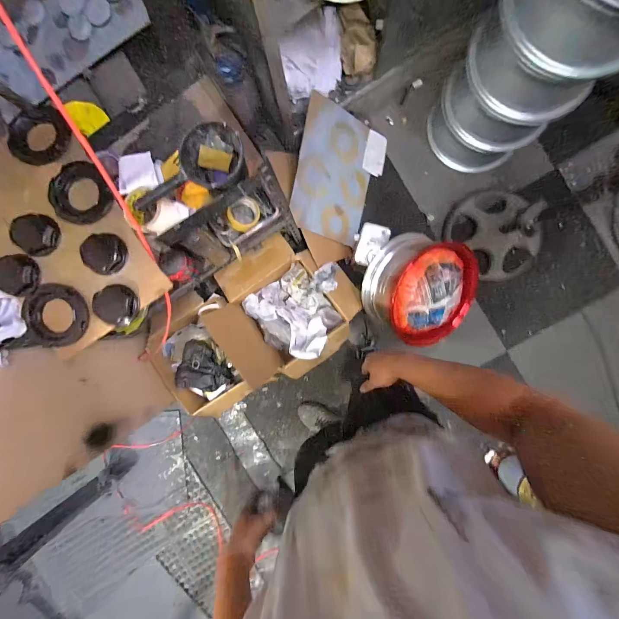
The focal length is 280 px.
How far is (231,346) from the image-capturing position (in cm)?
113.0

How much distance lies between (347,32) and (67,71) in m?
0.944

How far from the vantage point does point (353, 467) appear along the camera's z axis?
1.219ft

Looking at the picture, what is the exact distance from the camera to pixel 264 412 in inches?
53.58

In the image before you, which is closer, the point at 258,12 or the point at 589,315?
the point at 258,12

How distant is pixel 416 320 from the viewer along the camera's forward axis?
1026mm

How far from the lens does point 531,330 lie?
1.187 metres

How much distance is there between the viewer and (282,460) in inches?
52.42

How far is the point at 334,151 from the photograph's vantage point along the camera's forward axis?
1.178m

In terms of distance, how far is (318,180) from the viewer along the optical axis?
1178 mm

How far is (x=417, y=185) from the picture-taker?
1.384m

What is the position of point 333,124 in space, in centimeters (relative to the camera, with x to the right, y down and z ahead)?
(9.5, -75.0, 113.6)

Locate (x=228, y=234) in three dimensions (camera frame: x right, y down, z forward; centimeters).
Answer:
(-25.3, -23.5, 87.6)

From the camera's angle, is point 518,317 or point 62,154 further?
point 518,317

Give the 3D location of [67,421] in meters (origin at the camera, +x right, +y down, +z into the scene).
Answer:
(-0.736, 0.340, 0.854)

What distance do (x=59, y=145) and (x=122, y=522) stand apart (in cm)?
159.5

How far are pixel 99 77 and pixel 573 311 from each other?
173.0 cm

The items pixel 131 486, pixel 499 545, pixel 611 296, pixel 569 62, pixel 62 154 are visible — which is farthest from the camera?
pixel 131 486

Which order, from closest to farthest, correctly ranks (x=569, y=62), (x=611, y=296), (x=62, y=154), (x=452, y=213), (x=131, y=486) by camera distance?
(x=62, y=154)
(x=569, y=62)
(x=611, y=296)
(x=452, y=213)
(x=131, y=486)

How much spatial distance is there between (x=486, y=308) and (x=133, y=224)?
1445mm

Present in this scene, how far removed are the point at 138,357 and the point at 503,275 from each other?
5.140ft

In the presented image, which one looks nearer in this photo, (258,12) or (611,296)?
(258,12)
